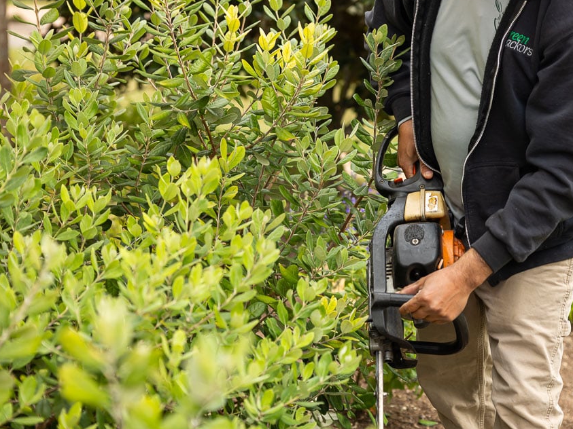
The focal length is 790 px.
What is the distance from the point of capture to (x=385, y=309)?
2290mm

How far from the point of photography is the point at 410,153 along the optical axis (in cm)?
269

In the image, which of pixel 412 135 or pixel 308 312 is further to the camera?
pixel 412 135

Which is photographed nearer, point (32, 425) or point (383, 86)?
point (32, 425)

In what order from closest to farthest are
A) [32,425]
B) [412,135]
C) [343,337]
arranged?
1. [32,425]
2. [343,337]
3. [412,135]

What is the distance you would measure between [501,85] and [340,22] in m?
3.37

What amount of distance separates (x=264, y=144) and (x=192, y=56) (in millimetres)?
359

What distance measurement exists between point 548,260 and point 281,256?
0.81 meters

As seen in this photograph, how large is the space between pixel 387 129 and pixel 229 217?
1.13m

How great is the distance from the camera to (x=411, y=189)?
2.58 m

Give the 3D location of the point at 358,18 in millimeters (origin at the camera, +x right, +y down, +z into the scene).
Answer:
(501, -1364, 5468)

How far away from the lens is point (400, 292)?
7.53ft

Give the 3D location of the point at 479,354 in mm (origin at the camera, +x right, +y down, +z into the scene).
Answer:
(685, 498, 2781)

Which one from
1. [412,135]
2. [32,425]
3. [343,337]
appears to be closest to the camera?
[32,425]

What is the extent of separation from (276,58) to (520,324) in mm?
1140

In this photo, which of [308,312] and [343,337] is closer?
[308,312]

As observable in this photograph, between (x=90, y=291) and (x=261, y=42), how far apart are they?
106 centimetres

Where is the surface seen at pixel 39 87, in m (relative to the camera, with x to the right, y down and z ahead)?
(-0.80, -0.41, 2.55)

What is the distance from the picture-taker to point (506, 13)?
2.25m

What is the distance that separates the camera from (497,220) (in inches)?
86.1

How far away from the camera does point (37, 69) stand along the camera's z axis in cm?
257

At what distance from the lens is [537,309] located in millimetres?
2399

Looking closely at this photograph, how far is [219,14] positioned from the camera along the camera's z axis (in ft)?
8.87
